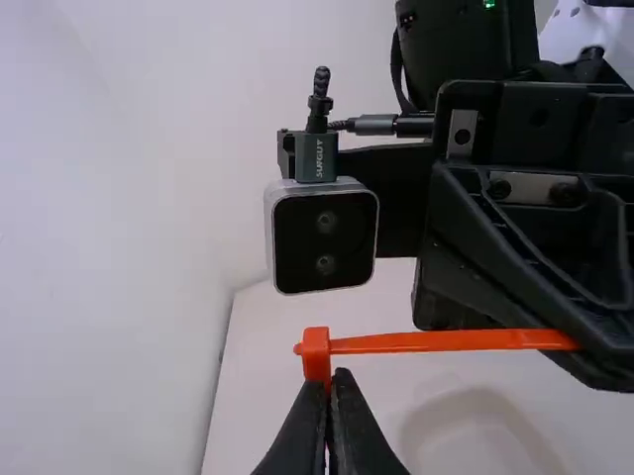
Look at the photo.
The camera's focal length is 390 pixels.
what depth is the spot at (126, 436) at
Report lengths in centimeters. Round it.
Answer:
Around 44 centimeters.
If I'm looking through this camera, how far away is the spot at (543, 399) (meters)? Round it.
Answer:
The spot at (543, 399) sits about 0.42 meters away.
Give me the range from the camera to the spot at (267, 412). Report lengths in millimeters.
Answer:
569 millimeters from the camera.
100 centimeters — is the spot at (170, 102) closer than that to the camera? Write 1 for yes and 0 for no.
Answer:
1
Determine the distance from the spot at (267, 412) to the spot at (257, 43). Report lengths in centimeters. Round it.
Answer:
Somewhere around 69 centimeters.
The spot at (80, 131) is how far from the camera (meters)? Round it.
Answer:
It's about 0.63 meters away.
